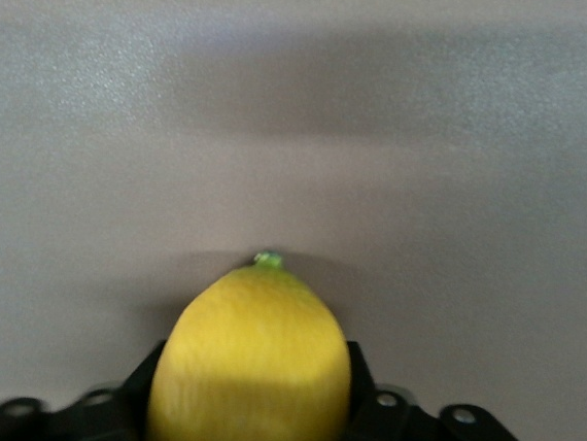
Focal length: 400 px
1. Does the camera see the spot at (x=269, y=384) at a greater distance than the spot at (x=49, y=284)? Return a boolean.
false
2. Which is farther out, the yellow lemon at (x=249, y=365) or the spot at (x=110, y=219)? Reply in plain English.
Measured from the camera, the farther of the yellow lemon at (x=249, y=365) and the spot at (x=110, y=219) is the spot at (x=110, y=219).
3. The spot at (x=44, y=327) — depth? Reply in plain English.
From the viewpoint of this photo, the spot at (x=44, y=327) is 0.155 m away.
